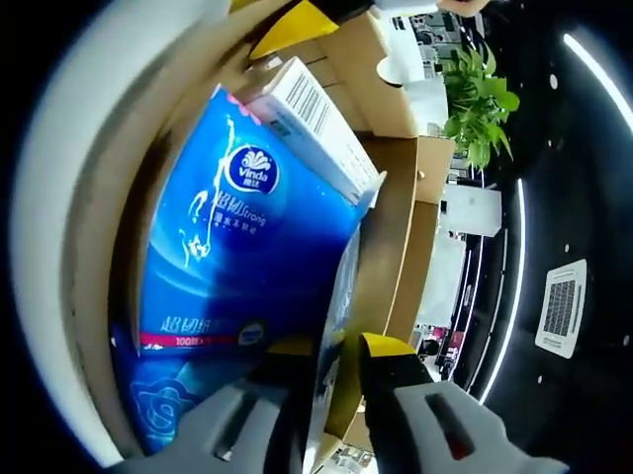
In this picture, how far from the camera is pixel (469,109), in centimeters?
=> 35.5
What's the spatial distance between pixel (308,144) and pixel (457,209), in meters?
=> 5.474
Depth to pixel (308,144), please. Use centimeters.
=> 9.3
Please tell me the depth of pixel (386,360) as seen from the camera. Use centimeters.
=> 7.7
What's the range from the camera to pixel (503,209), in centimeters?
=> 369.2
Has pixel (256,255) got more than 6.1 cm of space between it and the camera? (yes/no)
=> yes
